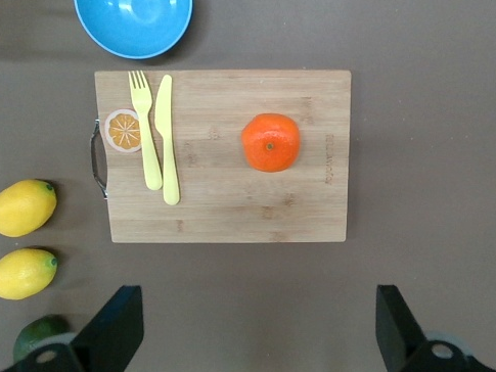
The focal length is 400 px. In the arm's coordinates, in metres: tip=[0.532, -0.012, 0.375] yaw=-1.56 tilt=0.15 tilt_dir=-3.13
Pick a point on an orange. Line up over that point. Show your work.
Orange: pixel (272, 137)
Going straight down, the gripper lands at: (276, 134)
Offset right in the image ≈ -0.005 m
Offset up in the image ≈ -0.004 m
Image right, in the arm's axes = (cos(yaw), sin(yaw)) = (cos(-1.56), sin(-1.56)) = (0.011, -1.000)
Image up, in the arm's axes = (-sin(yaw), cos(yaw)) = (1.000, 0.011)
Move = offset right × image right + offset up × image up = -0.005 × (0.011, -1.000) + (-0.004) × (1.000, 0.011) = (-0.004, 0.005) m
Target = tip + move = (0.532, -0.012) + (-0.004, 0.005) = (0.528, -0.007) m
Distance to move = √((-0.004)² + 0.005²) = 0.006 m
Lined up already (within 0.02 m)? 0.006 < 0.02, so yes
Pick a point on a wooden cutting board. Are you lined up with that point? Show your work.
Wooden cutting board: pixel (233, 201)
Going straight down, the gripper lands at: (276, 134)
Offset right in the image ≈ -0.062 m
Offset up in the image ≈ -0.104 m
Image right, in the arm's axes = (cos(yaw), sin(yaw)) = (cos(-1.56), sin(-1.56)) = (0.011, -1.000)
Image up, in the arm's axes = (-sin(yaw), cos(yaw)) = (1.000, 0.011)
Move = offset right × image right + offset up × image up = -0.062 × (0.011, -1.000) + (-0.104) × (1.000, 0.011) = (-0.105, 0.061) m
Target = tip + move = (0.532, -0.012) + (-0.105, 0.061) = (0.427, 0.049) m
Distance to move = √((-0.105)² + 0.061²) = 0.121 m
Lined up (within 0.02 m)? 0.121 ≥ 0.02, so no
